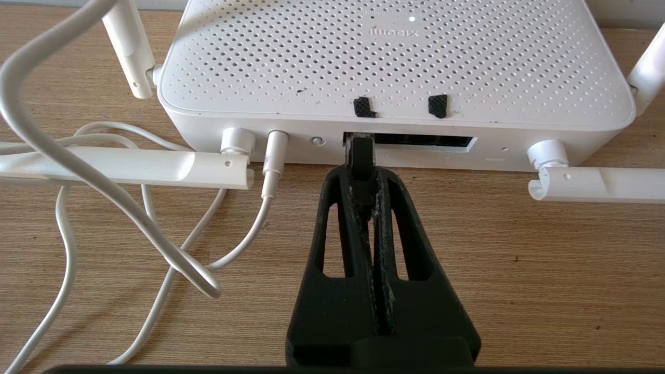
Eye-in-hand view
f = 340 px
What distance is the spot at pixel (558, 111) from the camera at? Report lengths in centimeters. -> 14.4
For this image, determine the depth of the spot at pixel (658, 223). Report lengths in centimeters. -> 16.5
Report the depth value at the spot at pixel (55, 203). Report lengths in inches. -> 6.8
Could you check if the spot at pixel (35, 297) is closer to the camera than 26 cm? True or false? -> True.
